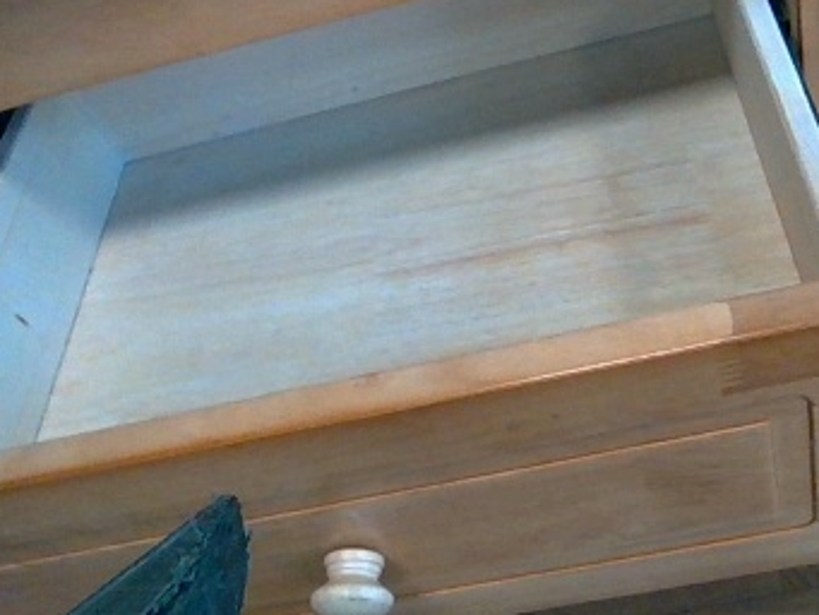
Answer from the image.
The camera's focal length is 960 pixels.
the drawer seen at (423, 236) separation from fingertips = 13.5 in
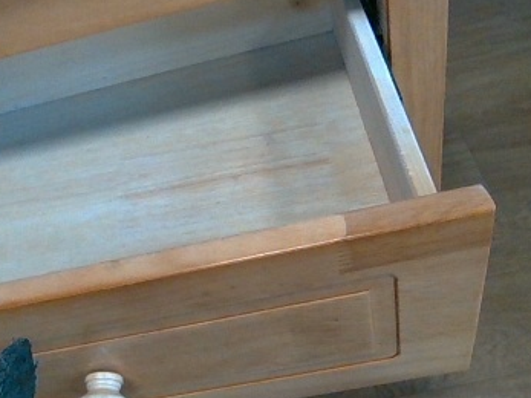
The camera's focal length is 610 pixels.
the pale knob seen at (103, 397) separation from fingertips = 7.9 in
